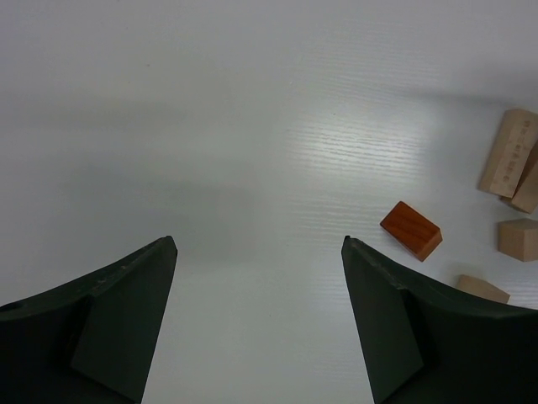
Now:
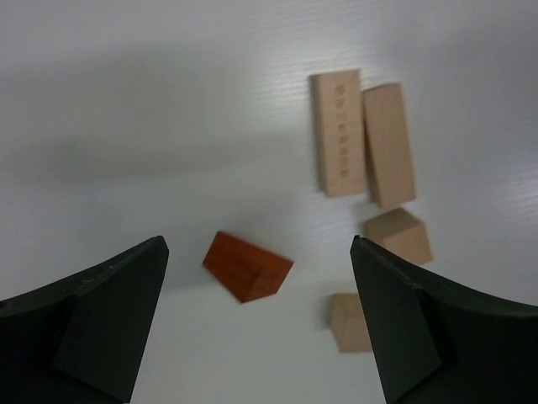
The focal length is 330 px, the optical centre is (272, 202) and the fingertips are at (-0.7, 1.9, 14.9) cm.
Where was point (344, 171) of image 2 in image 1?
[506, 177]
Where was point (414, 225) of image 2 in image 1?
[534, 227]
